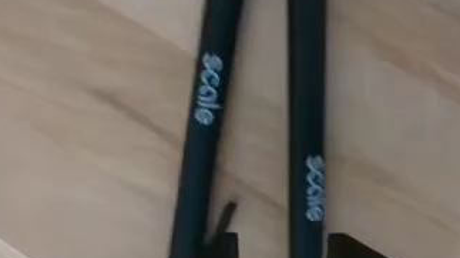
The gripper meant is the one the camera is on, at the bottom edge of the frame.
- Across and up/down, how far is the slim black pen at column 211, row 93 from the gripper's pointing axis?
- Left: 17 millimetres, then up: 32 millimetres.
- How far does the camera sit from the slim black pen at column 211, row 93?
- 123 millimetres.
